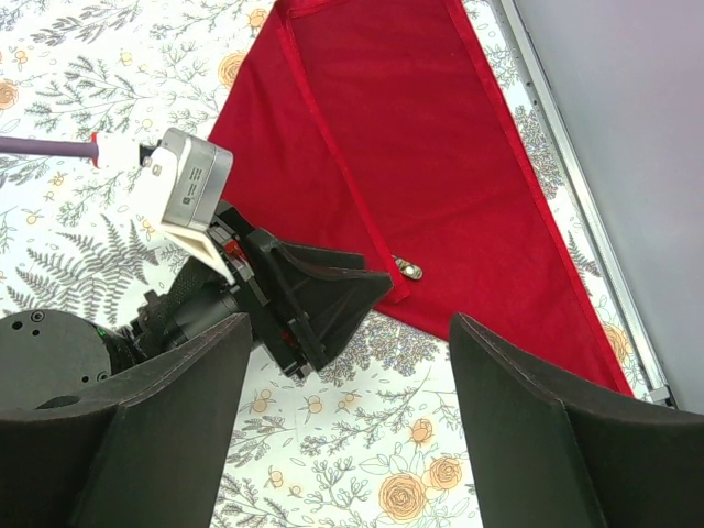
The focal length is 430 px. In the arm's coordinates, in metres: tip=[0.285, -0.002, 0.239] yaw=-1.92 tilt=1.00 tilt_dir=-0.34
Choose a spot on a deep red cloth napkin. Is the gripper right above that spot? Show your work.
Deep red cloth napkin: pixel (365, 123)
Spot straight below the gripper: (354, 324)
Offset right in the picture ≈ 0.009 m
Offset up in the picture ≈ 0.181 m
Picture right, in the arm's axes = (cos(yaw), sin(yaw)) = (cos(-1.92), sin(-1.92)) = (-0.342, -0.940)
Picture up, in the arm's axes = (-sin(yaw), cos(yaw)) = (0.940, -0.342)
Move = offset right * picture right + offset up * picture up = 0.009 * (-0.342, -0.940) + 0.181 * (0.940, -0.342) = (0.167, -0.070) m
Goal = tip + move = (0.285, -0.002) + (0.167, -0.070) = (0.452, -0.072) m
Distance to move = sqrt(0.167^2 + (-0.070)^2) = 0.181 m
Lined up (within 0.02 m)? 0.181 >= 0.02, so no
